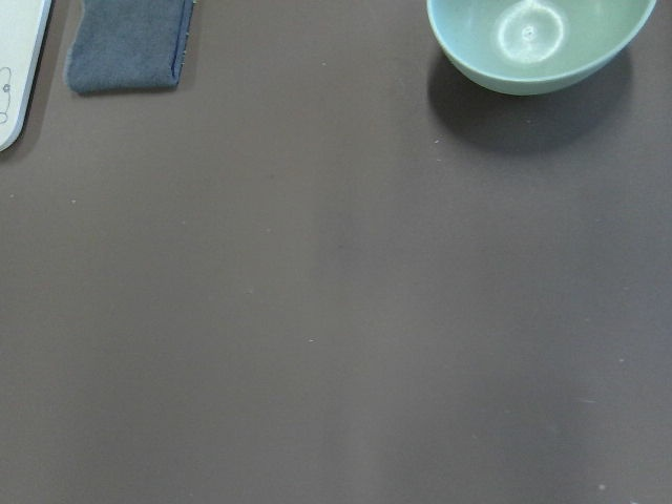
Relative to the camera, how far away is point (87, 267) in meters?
0.429

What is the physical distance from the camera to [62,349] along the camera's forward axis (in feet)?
1.387

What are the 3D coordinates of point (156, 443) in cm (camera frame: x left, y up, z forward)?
(14.1, -15.1, 38.0)

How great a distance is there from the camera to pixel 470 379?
32.0 cm

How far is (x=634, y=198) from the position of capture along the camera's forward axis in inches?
12.13

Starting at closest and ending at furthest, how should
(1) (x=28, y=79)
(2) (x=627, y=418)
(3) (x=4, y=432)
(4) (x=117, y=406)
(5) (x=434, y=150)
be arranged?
(2) (x=627, y=418), (5) (x=434, y=150), (4) (x=117, y=406), (3) (x=4, y=432), (1) (x=28, y=79)

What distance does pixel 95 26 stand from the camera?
47.0 cm

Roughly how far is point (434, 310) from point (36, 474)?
36.1 centimetres

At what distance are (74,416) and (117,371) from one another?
56 mm

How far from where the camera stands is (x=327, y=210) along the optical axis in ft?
1.216

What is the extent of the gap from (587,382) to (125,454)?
34.4cm

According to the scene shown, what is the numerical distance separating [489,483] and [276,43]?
14.51 inches

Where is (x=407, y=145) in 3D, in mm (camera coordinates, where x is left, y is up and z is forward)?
(-52, 78, 360)

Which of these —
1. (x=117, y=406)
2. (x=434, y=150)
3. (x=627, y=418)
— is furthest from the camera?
(x=117, y=406)

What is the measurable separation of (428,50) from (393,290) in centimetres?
18.3

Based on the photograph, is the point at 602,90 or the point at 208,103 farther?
the point at 208,103

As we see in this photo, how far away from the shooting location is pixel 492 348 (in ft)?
1.046

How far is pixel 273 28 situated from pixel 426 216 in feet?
0.698

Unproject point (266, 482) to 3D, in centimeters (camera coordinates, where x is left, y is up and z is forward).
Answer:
(5.1, -16.7, 34.8)

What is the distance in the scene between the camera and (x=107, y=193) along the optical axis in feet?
1.433

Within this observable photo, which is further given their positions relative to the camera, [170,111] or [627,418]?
[170,111]

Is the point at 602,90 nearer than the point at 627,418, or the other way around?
the point at 627,418

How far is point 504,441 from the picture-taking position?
1.008 feet
